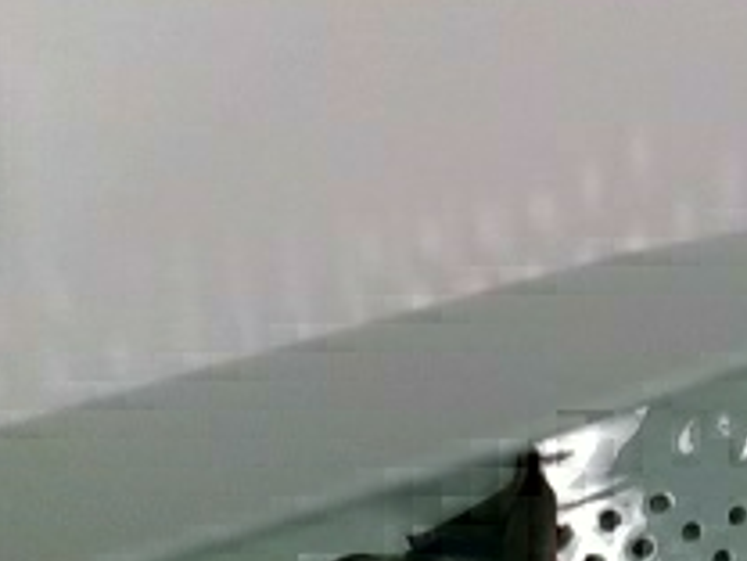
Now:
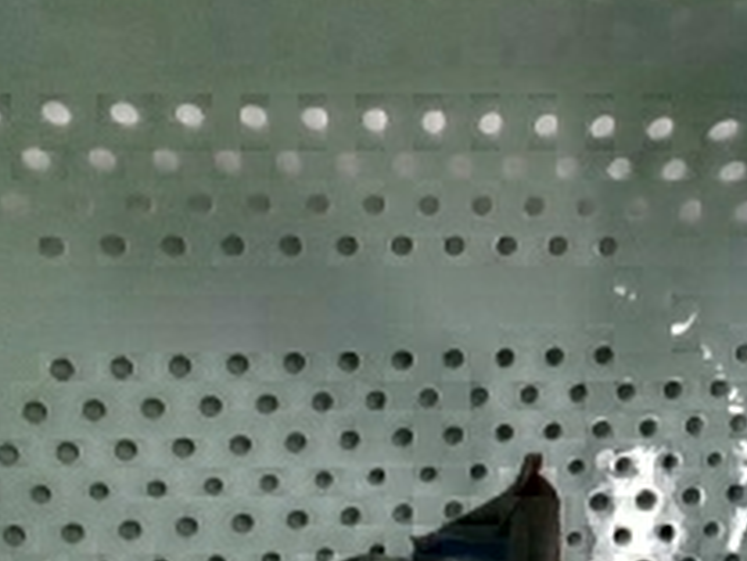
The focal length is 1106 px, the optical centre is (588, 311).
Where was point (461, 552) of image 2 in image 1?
on the gripper
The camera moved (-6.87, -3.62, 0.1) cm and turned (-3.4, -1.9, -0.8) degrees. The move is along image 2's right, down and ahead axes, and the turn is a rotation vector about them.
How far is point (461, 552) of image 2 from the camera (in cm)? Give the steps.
Same point in image 1: it moves with the camera, so can't triangulate
Depth by eye ≈ 12.9 cm
